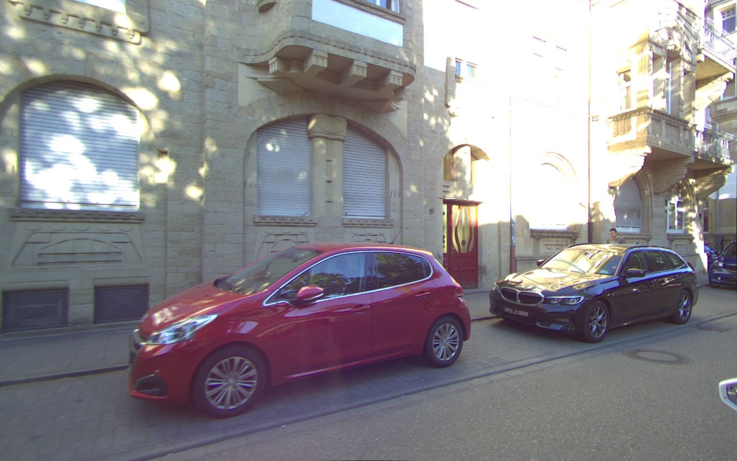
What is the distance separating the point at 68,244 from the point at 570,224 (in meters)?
12.8

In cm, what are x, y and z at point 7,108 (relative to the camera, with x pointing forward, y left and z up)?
(544, 524, 173)

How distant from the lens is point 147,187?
624 cm

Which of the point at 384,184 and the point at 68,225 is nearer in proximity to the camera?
the point at 68,225

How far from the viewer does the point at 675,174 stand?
13445mm

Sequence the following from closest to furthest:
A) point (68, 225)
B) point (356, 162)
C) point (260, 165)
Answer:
point (68, 225) → point (260, 165) → point (356, 162)

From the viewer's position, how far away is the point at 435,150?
930 centimetres

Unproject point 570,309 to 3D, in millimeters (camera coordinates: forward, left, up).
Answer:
(5625, -2958, -1084)

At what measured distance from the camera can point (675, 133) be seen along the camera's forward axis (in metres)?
12.7

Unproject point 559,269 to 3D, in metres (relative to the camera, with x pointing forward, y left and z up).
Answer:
(6.90, -3.43, -0.63)

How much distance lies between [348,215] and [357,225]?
0.28m

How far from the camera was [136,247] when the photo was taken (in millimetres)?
6184

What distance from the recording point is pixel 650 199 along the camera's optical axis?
46.5ft

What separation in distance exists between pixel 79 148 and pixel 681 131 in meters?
17.0

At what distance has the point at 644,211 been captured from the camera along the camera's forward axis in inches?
553

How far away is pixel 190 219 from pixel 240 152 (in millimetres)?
1408

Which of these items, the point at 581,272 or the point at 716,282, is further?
the point at 716,282

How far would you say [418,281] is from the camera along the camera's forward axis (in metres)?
4.50

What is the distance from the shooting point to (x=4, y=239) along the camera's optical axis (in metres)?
5.33

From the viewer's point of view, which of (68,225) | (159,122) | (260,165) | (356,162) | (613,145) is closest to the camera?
(68,225)

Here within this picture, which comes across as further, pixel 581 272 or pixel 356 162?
pixel 356 162

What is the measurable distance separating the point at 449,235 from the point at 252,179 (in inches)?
214

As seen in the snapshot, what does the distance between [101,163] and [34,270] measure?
179 cm
